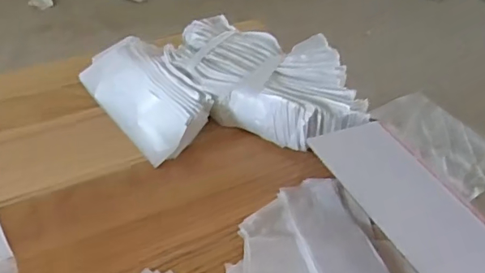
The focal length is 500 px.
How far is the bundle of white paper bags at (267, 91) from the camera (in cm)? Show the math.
Endpoints: (172, 63), (368, 100)
Actual size ≈ 31.9 cm
Size in pixels = √((368 − 172)² + (100 − 63)²) = 199 px
Distance = focal length × actual size ÷ size in pixels = 500 × 31.9 ÷ 199 = 80.2 cm
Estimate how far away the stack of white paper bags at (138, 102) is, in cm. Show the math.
Endpoints: (107, 48), (190, 143)
Actual size ≈ 20.0 cm
Size in pixels = √((190 − 107)² + (143 − 48)²) = 126 px
Distance = focal length × actual size ÷ size in pixels = 500 × 20.0 ÷ 126 = 79.4 cm
